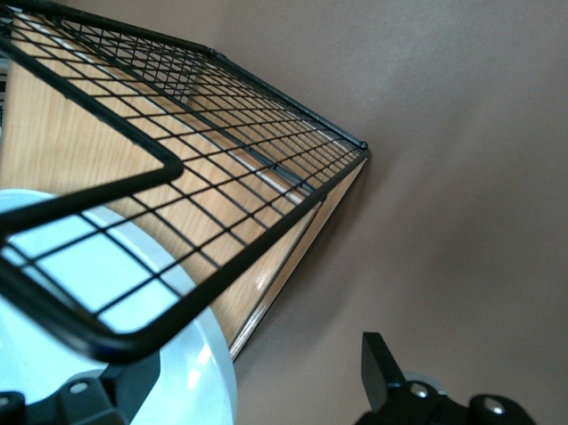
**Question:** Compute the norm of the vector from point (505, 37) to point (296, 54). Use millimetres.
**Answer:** around 142 millimetres

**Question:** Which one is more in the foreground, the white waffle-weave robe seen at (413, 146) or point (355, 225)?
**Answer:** I don't see any white waffle-weave robe in this image.

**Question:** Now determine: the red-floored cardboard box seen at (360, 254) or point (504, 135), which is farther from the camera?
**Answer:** I can't answer that: there isn't a red-floored cardboard box in the photo.

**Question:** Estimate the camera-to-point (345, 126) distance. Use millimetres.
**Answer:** around 272 millimetres

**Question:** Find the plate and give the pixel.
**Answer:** (89, 266)

